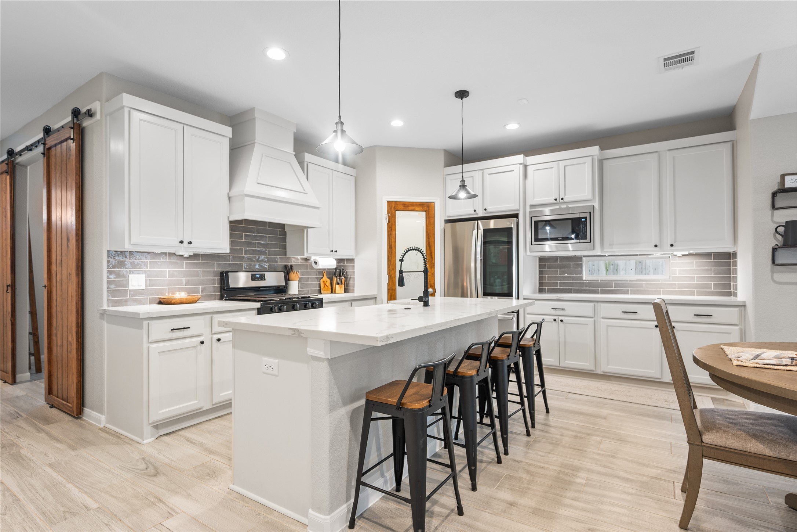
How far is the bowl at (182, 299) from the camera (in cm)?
346.7
